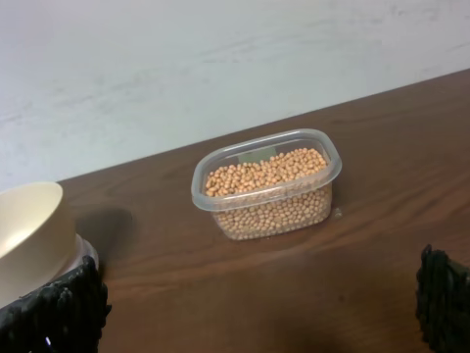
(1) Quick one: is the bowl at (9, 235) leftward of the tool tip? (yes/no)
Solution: Yes
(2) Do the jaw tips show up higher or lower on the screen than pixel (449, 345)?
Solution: Higher
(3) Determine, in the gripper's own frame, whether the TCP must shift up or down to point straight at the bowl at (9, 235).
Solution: Down
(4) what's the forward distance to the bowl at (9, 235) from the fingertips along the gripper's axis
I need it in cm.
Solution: ~24.5cm
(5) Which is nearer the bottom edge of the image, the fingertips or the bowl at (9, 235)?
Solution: The fingertips
